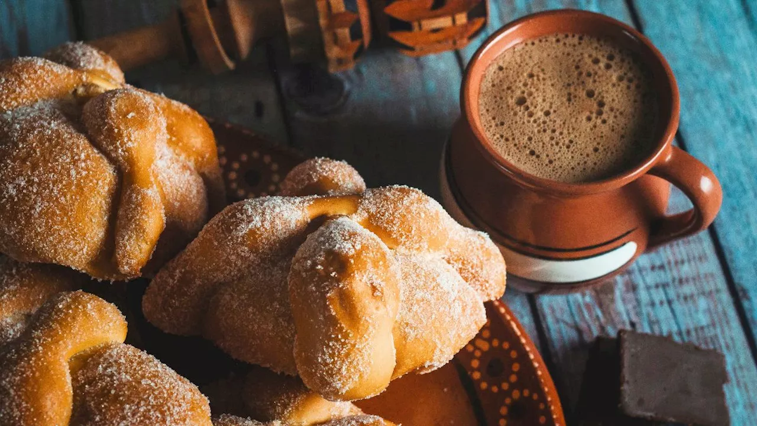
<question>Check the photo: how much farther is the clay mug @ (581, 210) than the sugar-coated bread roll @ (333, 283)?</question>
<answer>7.4 centimetres</answer>
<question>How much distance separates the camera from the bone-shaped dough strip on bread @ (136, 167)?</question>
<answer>40.7 centimetres</answer>
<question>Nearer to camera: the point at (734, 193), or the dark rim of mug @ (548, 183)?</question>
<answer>the dark rim of mug @ (548, 183)</answer>
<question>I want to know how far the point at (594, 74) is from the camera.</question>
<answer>47.2 centimetres</answer>
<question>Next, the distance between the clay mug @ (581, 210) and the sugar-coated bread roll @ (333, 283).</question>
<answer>12.3 centimetres</answer>
